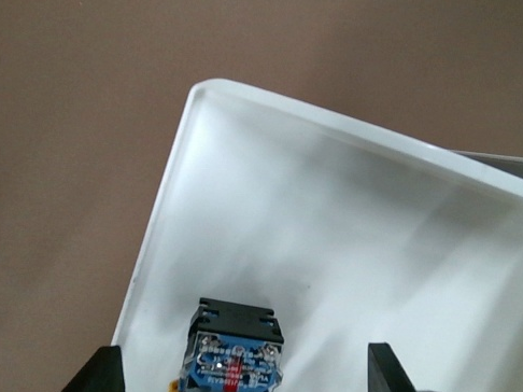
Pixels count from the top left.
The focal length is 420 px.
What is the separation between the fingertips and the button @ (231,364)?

0.014 meters.

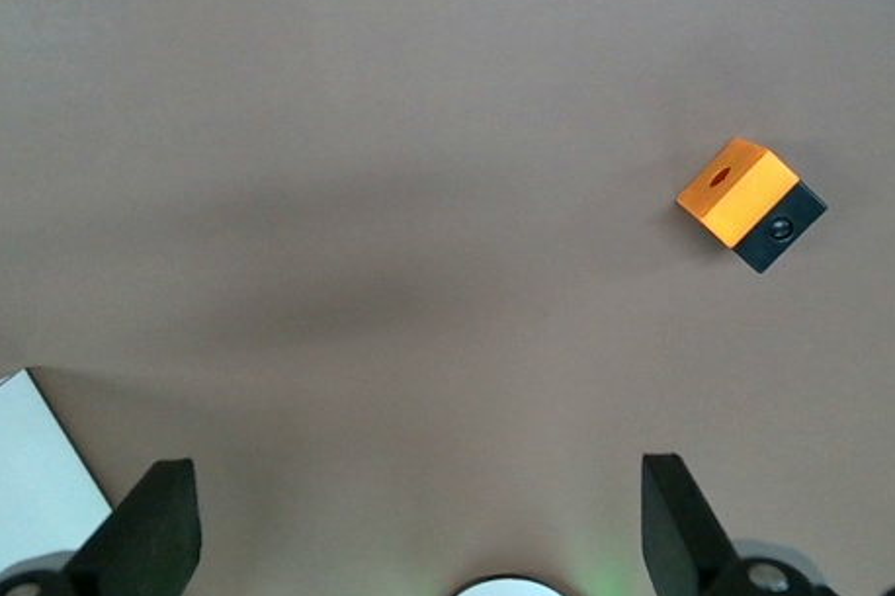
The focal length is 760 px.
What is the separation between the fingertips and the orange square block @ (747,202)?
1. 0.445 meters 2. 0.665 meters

1

